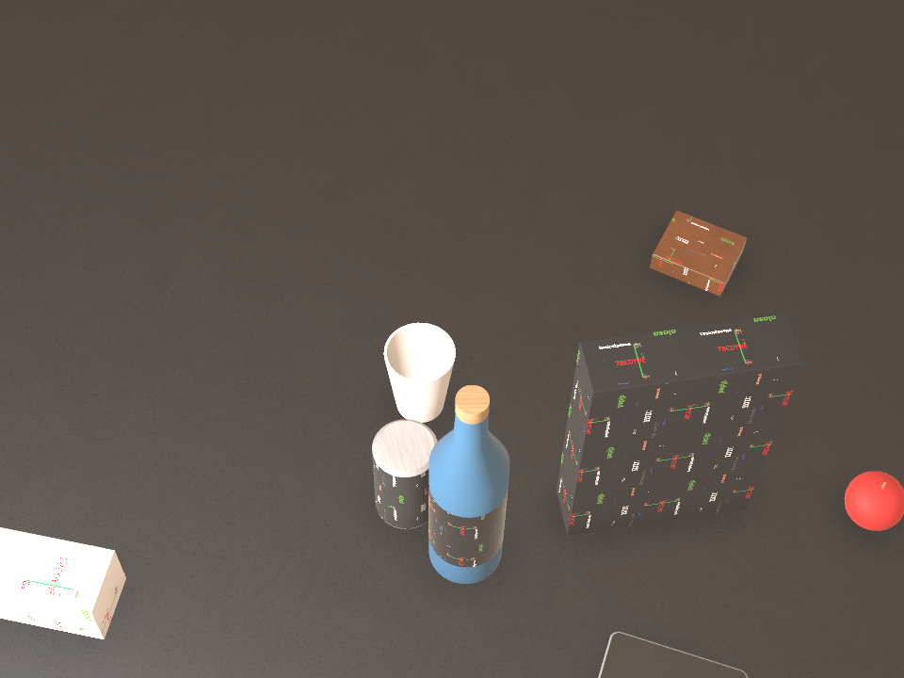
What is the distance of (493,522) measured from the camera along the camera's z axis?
1389 mm

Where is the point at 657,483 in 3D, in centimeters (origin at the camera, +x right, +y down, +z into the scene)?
(20.6, 14.5, 145.1)

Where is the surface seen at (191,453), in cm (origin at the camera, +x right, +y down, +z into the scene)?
(-28.2, 12.4, 156.7)

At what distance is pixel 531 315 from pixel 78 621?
60.6 cm

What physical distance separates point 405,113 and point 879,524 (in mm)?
777

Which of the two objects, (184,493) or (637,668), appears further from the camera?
(184,493)

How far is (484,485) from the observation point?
1326 mm

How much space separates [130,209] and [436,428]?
481mm

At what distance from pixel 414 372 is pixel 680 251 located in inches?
13.79

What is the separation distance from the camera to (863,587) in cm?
149.0

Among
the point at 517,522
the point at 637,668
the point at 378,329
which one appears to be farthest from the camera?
the point at 378,329

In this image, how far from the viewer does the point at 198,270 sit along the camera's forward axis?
1.703 metres

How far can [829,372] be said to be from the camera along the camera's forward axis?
1.636 meters

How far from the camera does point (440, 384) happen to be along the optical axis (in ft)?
4.996

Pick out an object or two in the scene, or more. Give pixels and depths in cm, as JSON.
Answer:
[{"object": "bottle", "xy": [467, 493], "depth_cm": 132.8}, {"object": "box", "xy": [698, 252], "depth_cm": 169.3}]

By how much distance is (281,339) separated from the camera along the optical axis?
1650mm

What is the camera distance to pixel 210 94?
1.859m

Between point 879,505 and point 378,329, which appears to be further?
point 378,329
